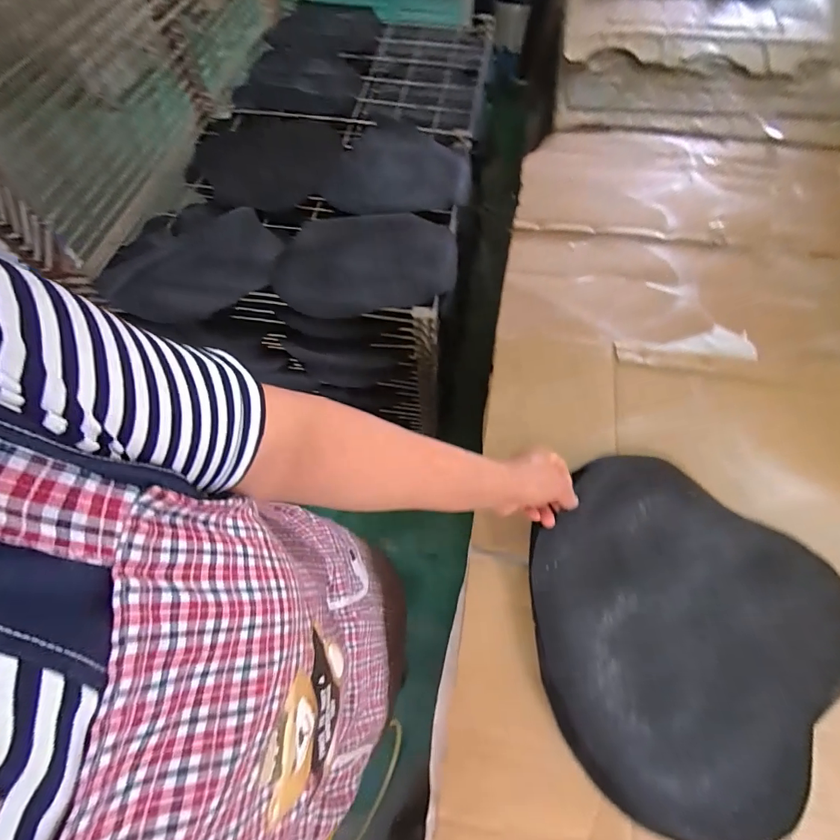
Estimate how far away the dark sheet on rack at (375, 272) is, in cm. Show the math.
Edges: (272, 273), (457, 257)
Actual span ~ 35.4 cm
Apparent span = sqrt((457 - 272)**2 + (273 - 257)**2) = 186 px
Focal length ~ 430 px
Distance = focal length * actual span / apparent span = 430 * 35.4 / 186 = 81.8 cm
